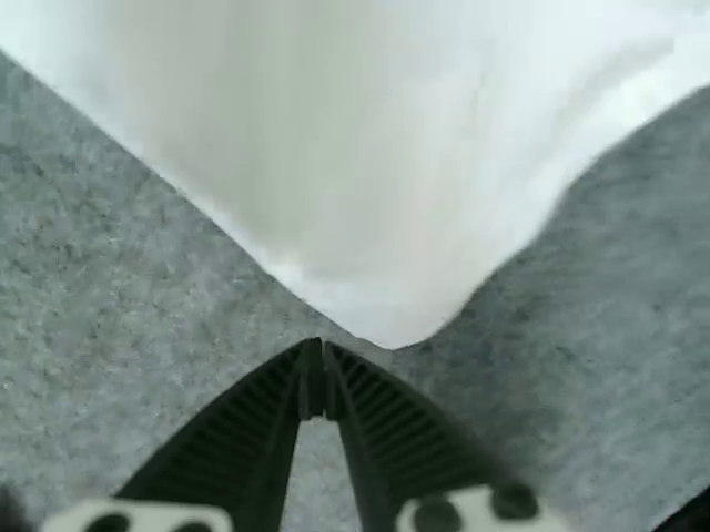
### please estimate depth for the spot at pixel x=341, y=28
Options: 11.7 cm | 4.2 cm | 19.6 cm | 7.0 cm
11.7 cm

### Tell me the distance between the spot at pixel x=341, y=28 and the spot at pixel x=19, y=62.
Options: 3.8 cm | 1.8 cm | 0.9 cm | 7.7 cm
7.7 cm

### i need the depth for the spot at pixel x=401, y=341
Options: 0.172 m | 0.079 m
0.172 m

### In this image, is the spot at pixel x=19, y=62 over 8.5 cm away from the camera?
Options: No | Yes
Yes

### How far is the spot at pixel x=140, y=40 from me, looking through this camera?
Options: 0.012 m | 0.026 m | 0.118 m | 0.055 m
0.118 m

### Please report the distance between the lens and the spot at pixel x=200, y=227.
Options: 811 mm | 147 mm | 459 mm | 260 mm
147 mm

